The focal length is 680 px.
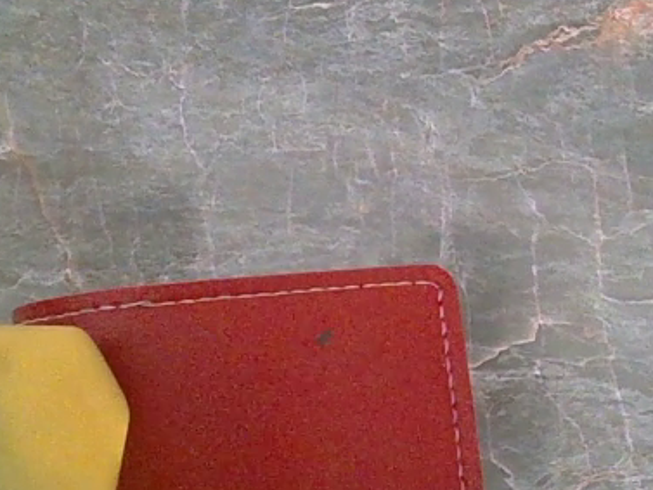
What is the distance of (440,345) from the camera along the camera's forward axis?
11.1cm

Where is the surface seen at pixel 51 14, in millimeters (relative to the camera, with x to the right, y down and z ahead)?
(-70, -58, 179)

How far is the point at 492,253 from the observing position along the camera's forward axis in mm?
158

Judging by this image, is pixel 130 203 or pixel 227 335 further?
pixel 130 203

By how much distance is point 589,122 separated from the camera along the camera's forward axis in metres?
0.156

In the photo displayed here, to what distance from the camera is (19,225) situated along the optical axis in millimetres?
178

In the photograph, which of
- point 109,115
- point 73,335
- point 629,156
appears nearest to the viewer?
point 73,335

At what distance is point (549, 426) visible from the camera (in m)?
0.153

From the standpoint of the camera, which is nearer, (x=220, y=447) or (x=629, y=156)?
(x=220, y=447)

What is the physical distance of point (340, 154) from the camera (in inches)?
6.50

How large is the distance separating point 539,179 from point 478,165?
0.047 feet

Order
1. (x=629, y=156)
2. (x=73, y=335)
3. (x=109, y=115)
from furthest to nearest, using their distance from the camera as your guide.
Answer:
(x=109, y=115) → (x=629, y=156) → (x=73, y=335)

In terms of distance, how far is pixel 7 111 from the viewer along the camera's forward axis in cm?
18.0

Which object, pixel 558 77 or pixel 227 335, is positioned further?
pixel 558 77

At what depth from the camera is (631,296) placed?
15.2cm

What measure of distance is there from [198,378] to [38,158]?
100 mm

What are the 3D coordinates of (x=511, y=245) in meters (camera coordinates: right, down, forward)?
(0.043, 0.000, 0.157)

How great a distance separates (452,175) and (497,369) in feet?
0.154

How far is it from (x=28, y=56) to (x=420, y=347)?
0.132 metres

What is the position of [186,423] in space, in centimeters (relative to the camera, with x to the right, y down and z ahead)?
(-2.2, 2.8, 10.4)

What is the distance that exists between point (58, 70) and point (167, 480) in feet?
0.389

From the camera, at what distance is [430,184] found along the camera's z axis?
0.529ft

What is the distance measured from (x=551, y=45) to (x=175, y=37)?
90 millimetres
